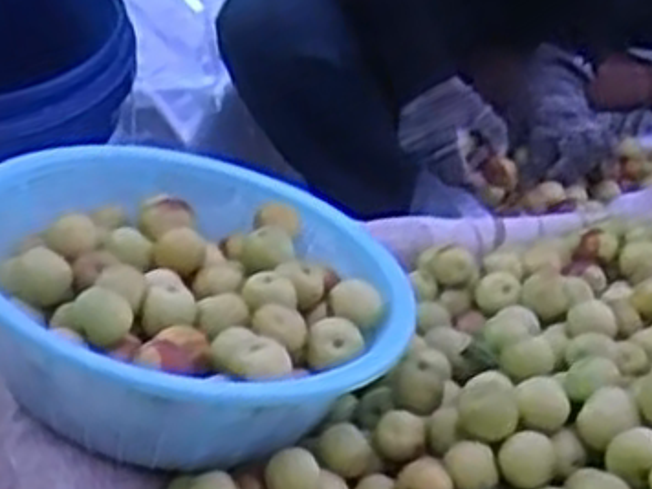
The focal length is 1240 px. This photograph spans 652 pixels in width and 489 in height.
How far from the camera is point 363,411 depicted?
763 mm

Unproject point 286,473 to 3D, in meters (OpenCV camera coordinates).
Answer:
(-0.021, 0.124, 0.673)

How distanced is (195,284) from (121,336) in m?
0.08

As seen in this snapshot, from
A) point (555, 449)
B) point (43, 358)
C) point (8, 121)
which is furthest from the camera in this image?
point (8, 121)

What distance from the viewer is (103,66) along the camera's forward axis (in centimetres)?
107.4

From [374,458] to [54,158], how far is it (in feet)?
0.95

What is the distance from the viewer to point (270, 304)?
0.71 m

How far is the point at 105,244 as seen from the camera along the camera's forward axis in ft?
2.44

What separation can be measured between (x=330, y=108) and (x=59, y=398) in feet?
2.51

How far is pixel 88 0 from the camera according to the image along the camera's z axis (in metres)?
1.21

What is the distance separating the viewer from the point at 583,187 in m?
1.31

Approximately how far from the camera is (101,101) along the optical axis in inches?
43.26

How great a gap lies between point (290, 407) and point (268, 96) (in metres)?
0.75

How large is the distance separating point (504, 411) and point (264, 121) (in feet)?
2.45

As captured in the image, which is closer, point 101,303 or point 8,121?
point 101,303

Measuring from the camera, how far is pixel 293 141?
1.40 meters

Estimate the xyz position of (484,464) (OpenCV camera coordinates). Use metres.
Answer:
(0.086, 0.121, 0.695)

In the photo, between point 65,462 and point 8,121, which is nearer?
point 65,462

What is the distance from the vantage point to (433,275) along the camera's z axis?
902 millimetres

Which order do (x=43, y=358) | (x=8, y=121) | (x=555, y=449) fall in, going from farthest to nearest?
(x=8, y=121), (x=555, y=449), (x=43, y=358)

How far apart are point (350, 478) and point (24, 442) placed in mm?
188

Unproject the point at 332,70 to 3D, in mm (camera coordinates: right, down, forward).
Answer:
(5, -185, 1341)
